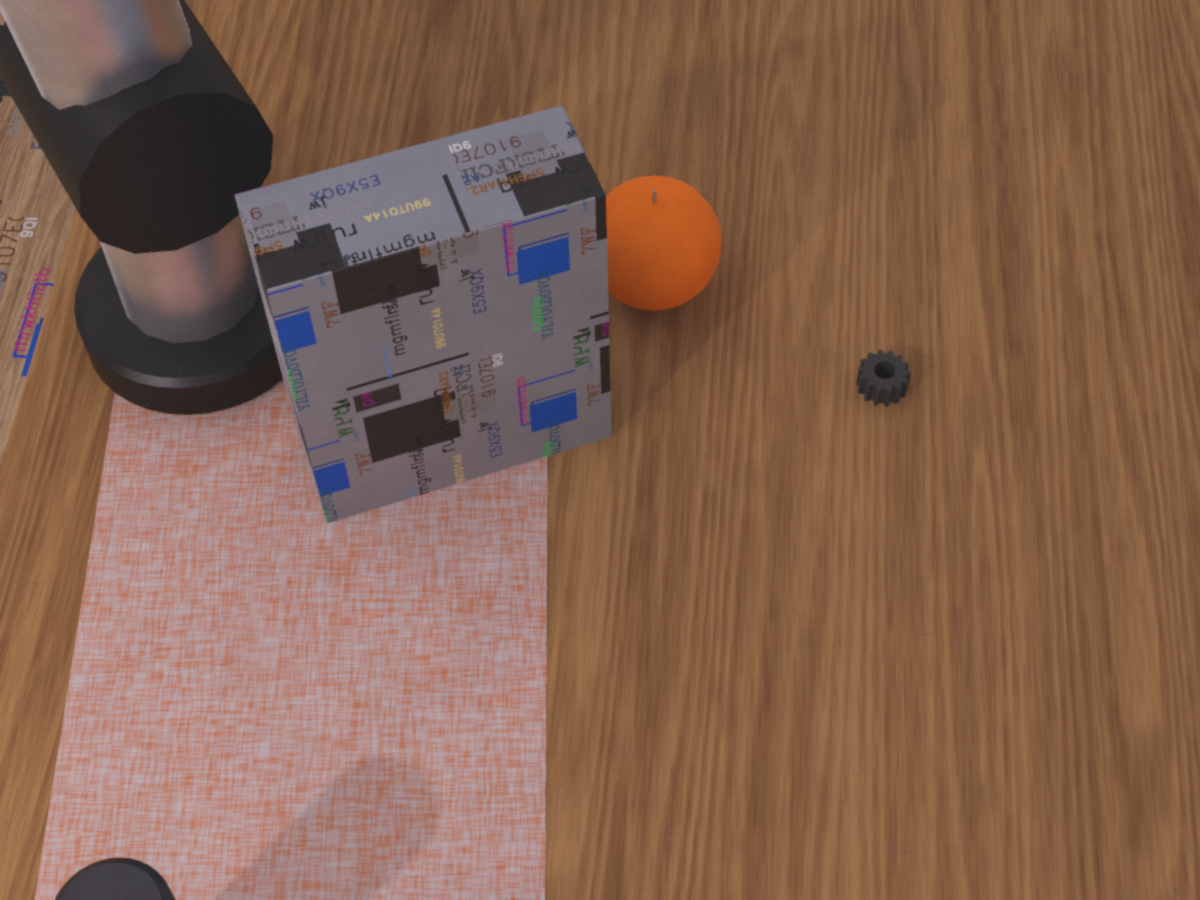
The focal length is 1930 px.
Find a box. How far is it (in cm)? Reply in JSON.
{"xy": [438, 308], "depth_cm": 95.8}
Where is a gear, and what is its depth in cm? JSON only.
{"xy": [886, 370], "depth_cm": 112.2}
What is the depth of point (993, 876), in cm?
95.8
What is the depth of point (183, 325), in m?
1.09
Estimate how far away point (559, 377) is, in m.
1.04
